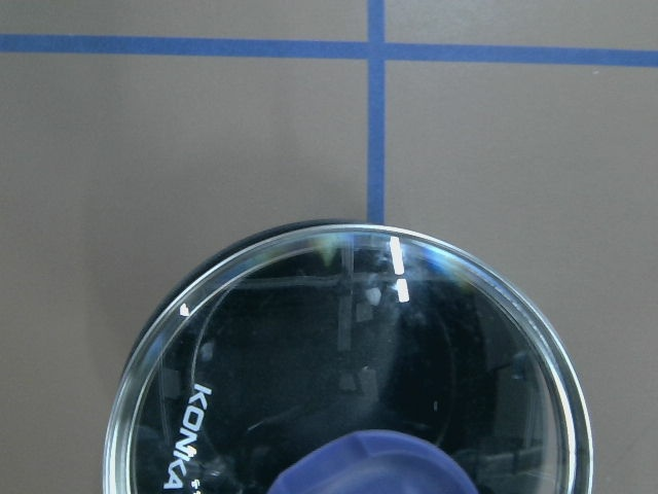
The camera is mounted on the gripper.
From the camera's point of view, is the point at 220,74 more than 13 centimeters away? Yes.
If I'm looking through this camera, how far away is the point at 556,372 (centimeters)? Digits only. 20.2
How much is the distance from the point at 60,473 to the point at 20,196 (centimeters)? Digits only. 15.7
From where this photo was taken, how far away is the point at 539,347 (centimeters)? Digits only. 20.3
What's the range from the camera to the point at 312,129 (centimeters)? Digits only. 27.5
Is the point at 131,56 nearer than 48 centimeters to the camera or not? Yes.
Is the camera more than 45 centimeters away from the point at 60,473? No.
